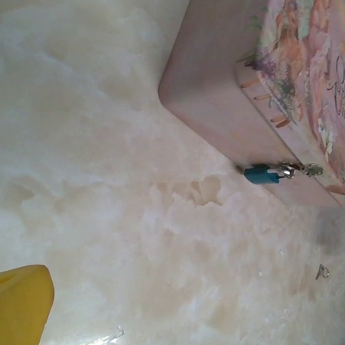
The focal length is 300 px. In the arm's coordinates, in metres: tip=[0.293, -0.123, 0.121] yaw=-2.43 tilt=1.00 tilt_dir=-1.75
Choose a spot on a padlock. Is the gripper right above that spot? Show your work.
Padlock: at (262, 174)
Spot straight below the gripper: (48, 247)
Gap right in the picture: about 0.168 m
Gap up in the picture: about 0.051 m
Picture right, in the arm's axes = (cos(yaw), sin(yaw)) = (cos(-2.43), sin(-2.43)) = (-0.757, -0.653)
Picture up, in the arm's axes = (-sin(yaw), cos(yaw)) = (0.653, -0.757)
Move = gap right * picture right + gap up * picture up = 0.168 * (-0.757, -0.653) + 0.051 * (0.653, -0.757) = (-0.094, -0.148) m
Goal = tip + move = (0.293, -0.123) + (-0.094, -0.148) = (0.199, -0.271) m
Length of the move = sqrt((-0.094)^2 + (-0.148)^2) = 0.175 m
Lined up (within 0.02 m)? 0.175 >= 0.02, so no
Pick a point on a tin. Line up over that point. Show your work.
Tin: at (296, 86)
Spot straight below the gripper: (48, 247)
Gap right in the picture: about 0.122 m
Gap up in the picture: about 0.106 m
Picture right, in the arm's axes = (cos(yaw), sin(yaw)) = (cos(-2.43), sin(-2.43)) = (-0.757, -0.653)
Picture up, in the arm's axes = (-sin(yaw), cos(yaw)) = (0.653, -0.757)
Move = gap right * picture right + gap up * picture up = 0.122 * (-0.757, -0.653) + 0.106 * (0.653, -0.757) = (-0.023, -0.160) m
Goal = tip + move = (0.293, -0.123) + (-0.023, -0.160) = (0.270, -0.283) m
Length of the move = sqrt((-0.023)^2 + (-0.160)^2) = 0.162 m
Lined up before moving (within 0.02 m)? 0.162 >= 0.02, so no
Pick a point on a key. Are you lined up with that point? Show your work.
Key: at (322, 272)
Spot straight below the gripper: (48, 247)
Gap right in the picture: about 0.416 m
Gap up in the picture: about -0.080 m
Picture right, in the arm's axes = (cos(yaw), sin(yaw)) = (cos(-2.43), sin(-2.43)) = (-0.757, -0.653)
Picture up, in the arm's axes = (-sin(yaw), cos(yaw)) = (0.653, -0.757)
Move = gap right * picture right + gap up * picture up = 0.416 * (-0.757, -0.653) + (-0.080) * (0.653, -0.757) = (-0.367, -0.211) m
Goal = tip + move = (0.293, -0.123) + (-0.367, -0.211) = (-0.074, -0.334) m
Length of the move = sqrt((-0.367)^2 + (-0.211)^2) = 0.423 m
Lined up (within 0.02 m)? 0.423 >= 0.02, so no
